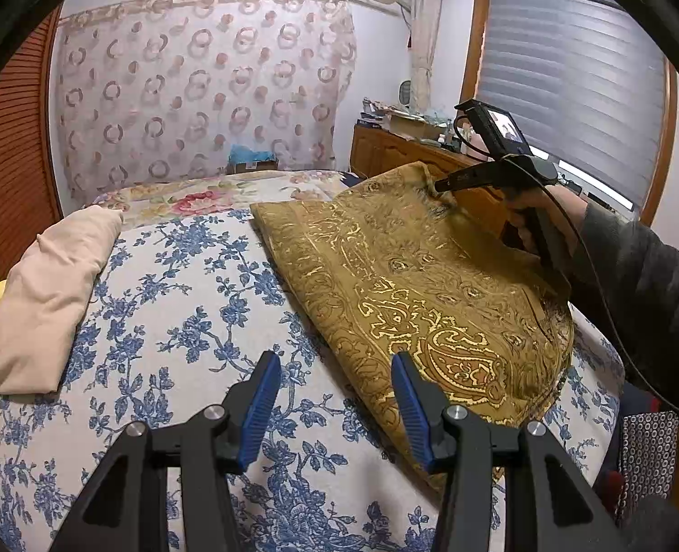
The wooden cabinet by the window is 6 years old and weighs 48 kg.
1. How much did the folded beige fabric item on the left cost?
I can't tell its price from the photo.
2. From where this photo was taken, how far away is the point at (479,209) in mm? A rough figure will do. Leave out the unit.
1325
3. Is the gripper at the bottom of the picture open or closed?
It is open.
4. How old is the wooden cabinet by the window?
6 years old.
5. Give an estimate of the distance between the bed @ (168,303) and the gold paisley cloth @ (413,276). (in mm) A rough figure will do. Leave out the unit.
230
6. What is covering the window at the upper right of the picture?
A grey window blind.
